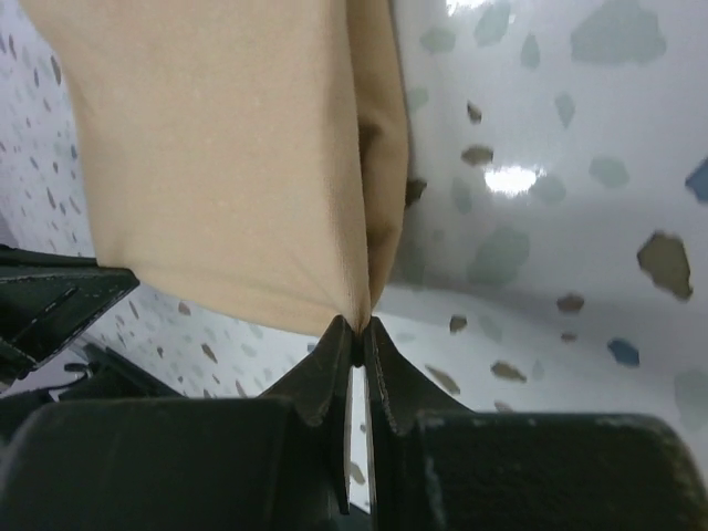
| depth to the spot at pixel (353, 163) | 14 centimetres |
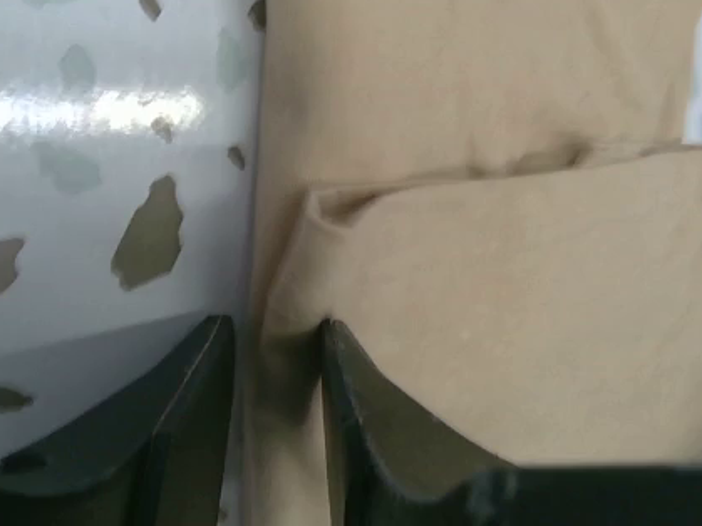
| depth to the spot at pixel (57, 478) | 6 centimetres |
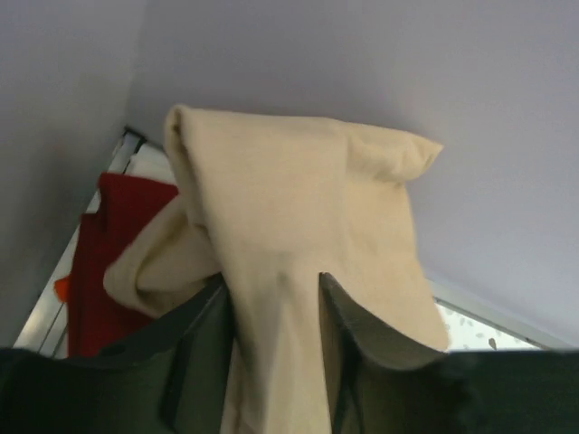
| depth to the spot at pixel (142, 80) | 27 centimetres |
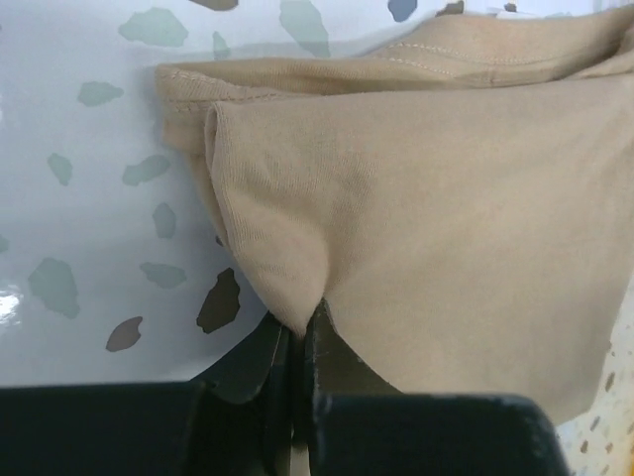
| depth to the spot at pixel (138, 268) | 12 centimetres |
